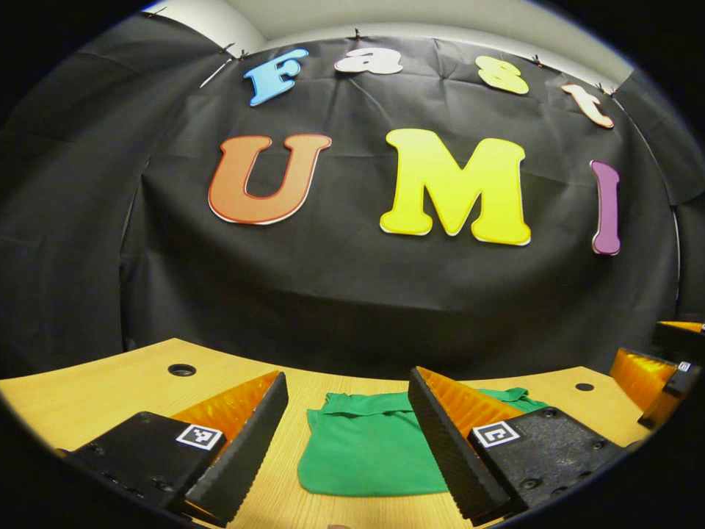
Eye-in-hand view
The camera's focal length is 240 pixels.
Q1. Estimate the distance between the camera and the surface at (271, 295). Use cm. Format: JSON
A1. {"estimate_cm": 46.7}

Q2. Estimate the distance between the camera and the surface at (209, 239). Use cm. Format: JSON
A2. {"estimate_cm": 46.9}

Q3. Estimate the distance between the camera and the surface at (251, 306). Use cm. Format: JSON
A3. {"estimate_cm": 47.2}

